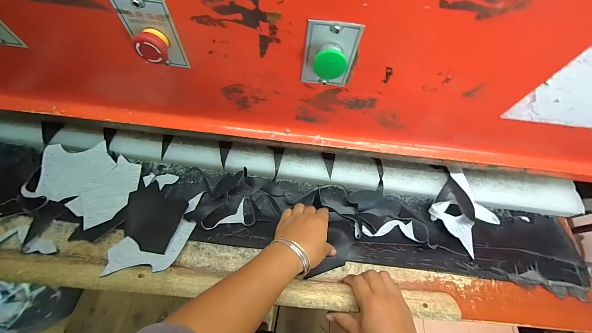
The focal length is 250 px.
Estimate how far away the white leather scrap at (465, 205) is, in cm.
49.7
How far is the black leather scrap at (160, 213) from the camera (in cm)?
44.0
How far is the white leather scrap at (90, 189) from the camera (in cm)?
46.0
